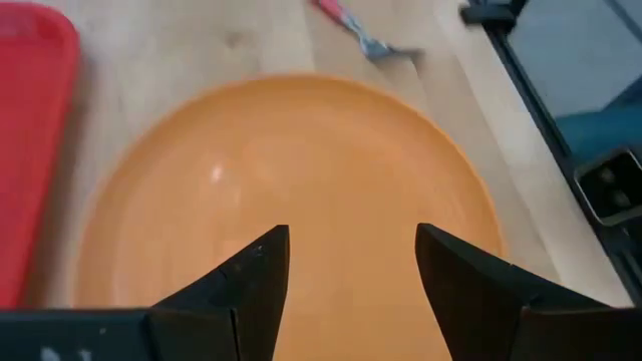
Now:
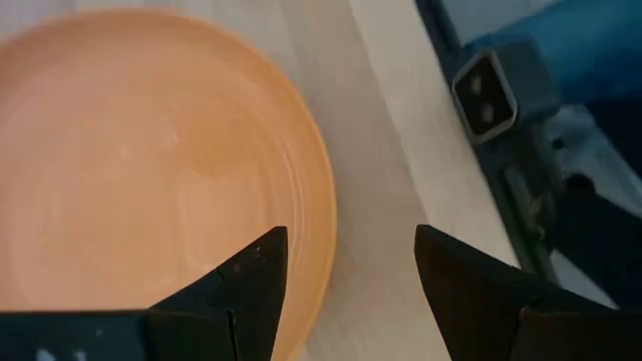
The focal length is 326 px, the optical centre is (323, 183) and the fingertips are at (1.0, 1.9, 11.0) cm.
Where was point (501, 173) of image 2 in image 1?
[621, 255]
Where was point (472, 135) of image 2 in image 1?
[596, 217]
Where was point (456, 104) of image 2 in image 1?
[577, 192]
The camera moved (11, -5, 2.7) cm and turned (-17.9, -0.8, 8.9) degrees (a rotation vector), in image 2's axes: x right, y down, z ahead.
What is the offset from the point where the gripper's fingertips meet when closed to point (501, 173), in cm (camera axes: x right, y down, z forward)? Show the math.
Match in image 1: (621, 255)
Lens distortion: small
Corrected for the turn = (621, 255) rotated by (17.9, 0.8, -8.9) degrees = (630, 105)
Parallax in x = 630 - 501 = 129 px
Pixels from centre = 630 - 323 = 307 px
Depth = (focal length * move right - pixels from centre * move ahead) / parallax = (326 * 11 - 307 * 2.7) / 129 = (3586 - 828.9) / 129 = 2757.1 / 129 = 21.4 cm
Right of the camera = (x - centre x) * depth / focal length = (501 - 323) * 21.4 / 326 = 11.7 cm
Down from the camera = (y - centre y) * depth / focal length = (173 - 183) * 21.4 / 326 = -0.7 cm
From the fingertips = (right, down, depth) - fingertips = (11.7, -0.7, 21.4) - (1.0, 1.9, 11.0) = (10.7, -2.6, 10.4) cm
Between the fingers? no
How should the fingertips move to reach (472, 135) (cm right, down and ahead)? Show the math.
Match in image 1: (596, 217)
Lens distortion: small
Corrected for the turn = (596, 217) rotated by (17.9, 0.8, -8.9) degrees = (608, 68)
Parallax in x = 608 - 472 = 136 px
Pixels from centre = 608 - 323 = 285 px
Depth = (focal length * move right - pixels from centre * move ahead) / parallax = (326 * 11 - 285 * 2.7) / 136 = (3586 - 769.5) / 136 = 2816.5 / 136 = 20.7 cm
Right of the camera = (x - centre x) * depth / focal length = (472 - 323) * 20.7 / 326 = 9.5 cm
Down from the camera = (y - centre y) * depth / focal length = (135 - 183) * 20.7 / 326 = -3.0 cm
From the fingertips = (right, down, depth) - fingertips = (9.5, -3.0, 20.7) - (1.0, 1.9, 11.0) = (8.5, -4.9, 9.7) cm
Between the fingers? no
